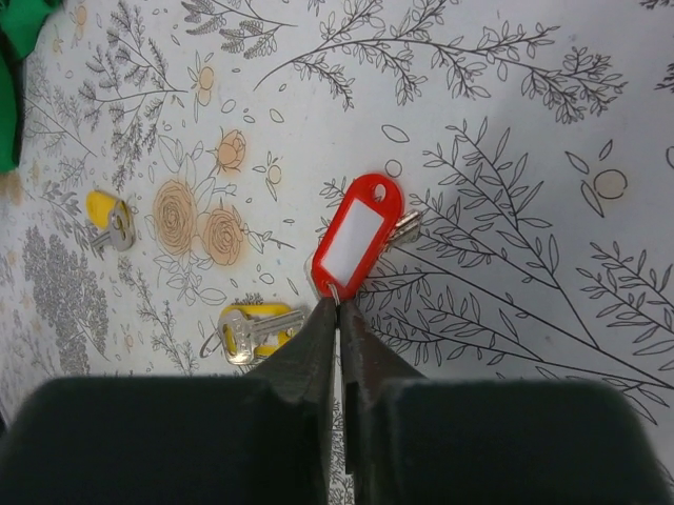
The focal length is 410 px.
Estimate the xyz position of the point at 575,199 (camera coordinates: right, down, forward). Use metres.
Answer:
(0.061, -0.015, 0.107)

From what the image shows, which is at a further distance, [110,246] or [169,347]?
[110,246]

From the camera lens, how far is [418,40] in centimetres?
12.8

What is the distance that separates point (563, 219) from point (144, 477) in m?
0.111

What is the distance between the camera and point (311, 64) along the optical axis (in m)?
0.154

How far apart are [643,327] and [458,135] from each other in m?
0.071

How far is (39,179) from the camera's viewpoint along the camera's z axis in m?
0.317

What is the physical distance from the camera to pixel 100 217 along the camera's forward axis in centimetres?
25.6

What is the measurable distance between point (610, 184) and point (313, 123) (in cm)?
10.0

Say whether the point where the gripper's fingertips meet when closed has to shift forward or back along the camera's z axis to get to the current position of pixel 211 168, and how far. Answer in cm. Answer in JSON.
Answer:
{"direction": "forward", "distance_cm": 4.4}

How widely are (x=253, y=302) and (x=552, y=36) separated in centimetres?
14.4

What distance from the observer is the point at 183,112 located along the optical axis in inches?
7.95

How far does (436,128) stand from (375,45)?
1.47 inches

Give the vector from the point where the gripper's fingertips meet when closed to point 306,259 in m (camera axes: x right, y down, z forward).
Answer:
(-0.013, -0.018, 0.013)

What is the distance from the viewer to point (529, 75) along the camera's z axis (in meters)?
0.111

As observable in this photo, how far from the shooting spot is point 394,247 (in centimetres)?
14.0

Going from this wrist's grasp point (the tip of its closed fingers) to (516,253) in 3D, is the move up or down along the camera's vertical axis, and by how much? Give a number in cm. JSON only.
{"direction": "up", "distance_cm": 2.0}

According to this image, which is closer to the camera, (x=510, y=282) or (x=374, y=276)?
(x=510, y=282)

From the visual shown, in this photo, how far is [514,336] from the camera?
0.119m

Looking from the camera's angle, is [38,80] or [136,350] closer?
[136,350]

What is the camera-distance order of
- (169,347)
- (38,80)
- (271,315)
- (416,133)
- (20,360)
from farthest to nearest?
(20,360) → (38,80) → (169,347) → (271,315) → (416,133)

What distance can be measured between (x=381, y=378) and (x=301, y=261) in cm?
9.1

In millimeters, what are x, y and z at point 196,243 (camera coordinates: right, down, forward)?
(-72, -7, 204)

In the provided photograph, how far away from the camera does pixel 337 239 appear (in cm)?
15.0

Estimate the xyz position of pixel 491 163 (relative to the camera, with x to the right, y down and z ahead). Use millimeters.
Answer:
(43, -27, 119)

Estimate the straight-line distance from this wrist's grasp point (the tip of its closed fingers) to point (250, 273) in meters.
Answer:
0.053

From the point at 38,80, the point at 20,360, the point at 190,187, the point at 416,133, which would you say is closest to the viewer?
the point at 416,133
